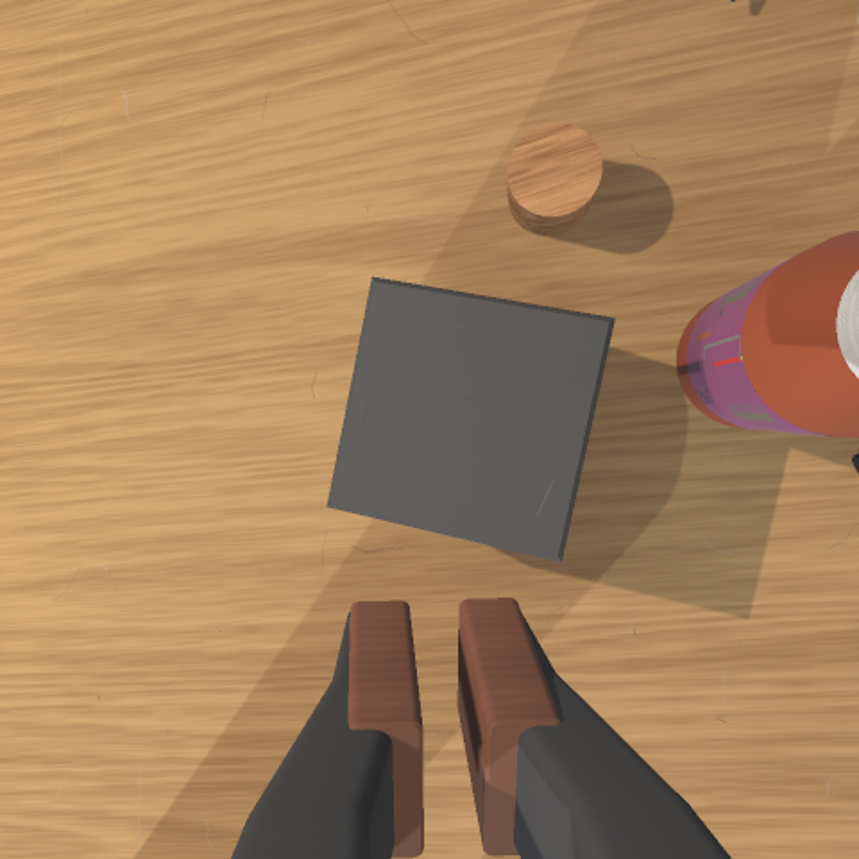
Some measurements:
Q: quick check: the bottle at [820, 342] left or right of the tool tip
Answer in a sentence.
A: Relative to the end effector, the bottle at [820, 342] falls on the right.
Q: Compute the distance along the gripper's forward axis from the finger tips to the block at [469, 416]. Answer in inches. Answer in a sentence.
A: The approach-axis offset between the TCP and the block at [469, 416] is 2.8 inches.
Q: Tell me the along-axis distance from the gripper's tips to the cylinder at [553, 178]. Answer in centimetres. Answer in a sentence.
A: Depth-wise, along the approach, the cylinder at [553, 178] lies in front of the fingers by 12.2 centimetres.
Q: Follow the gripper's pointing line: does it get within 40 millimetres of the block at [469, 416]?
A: yes
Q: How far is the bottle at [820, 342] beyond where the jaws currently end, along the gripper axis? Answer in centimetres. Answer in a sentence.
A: The approach depth from the fingertips to the bottle at [820, 342] is about 3.1 centimetres.
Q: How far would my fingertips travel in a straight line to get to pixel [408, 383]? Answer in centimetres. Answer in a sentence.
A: Measured at the fingertips, my distance to pixel [408, 383] is 8.2 centimetres.
